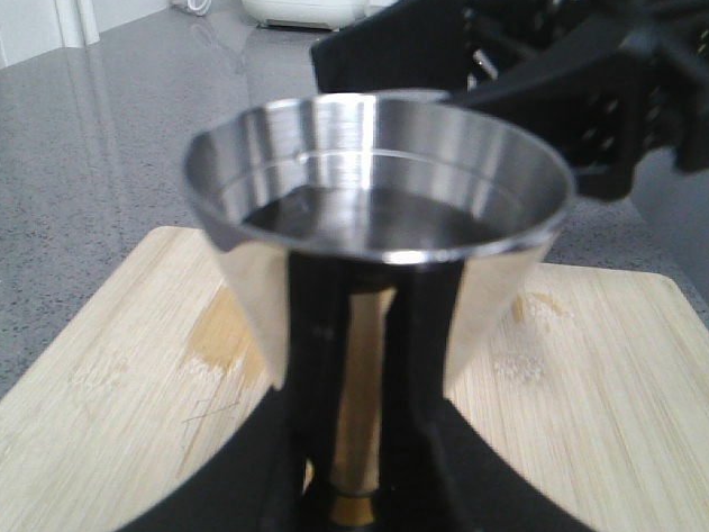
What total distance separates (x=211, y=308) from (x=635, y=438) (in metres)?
0.174

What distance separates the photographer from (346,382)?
0.061m

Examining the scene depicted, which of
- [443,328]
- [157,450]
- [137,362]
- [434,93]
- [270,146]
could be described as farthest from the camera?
[434,93]

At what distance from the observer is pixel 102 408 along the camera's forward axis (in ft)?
0.649

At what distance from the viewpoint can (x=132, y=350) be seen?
22.4 centimetres

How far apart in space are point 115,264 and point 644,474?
0.865ft

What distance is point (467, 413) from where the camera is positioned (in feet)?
0.667

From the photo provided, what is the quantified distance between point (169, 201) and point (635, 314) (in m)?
0.285

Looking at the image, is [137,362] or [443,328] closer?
[443,328]

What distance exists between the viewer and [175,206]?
366mm

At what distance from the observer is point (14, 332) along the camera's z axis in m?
0.255

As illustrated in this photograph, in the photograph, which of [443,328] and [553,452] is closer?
[443,328]

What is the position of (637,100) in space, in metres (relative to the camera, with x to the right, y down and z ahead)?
(0.076, -0.045, 0.149)

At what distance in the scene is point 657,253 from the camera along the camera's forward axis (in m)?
0.345

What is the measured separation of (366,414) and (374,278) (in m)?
0.025

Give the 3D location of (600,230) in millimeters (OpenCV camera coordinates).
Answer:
(163, -24, 368)

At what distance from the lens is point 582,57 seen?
0.146 meters

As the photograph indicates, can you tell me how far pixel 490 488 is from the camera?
0.073 metres

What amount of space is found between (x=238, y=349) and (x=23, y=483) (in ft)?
0.272

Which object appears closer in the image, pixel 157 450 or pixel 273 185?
pixel 273 185

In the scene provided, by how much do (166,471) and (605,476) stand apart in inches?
5.52

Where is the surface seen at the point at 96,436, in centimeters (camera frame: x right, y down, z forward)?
(-8.6, 5.6, 18.8)

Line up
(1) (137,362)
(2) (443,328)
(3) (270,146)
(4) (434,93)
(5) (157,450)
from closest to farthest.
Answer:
(2) (443,328) → (3) (270,146) → (5) (157,450) → (1) (137,362) → (4) (434,93)
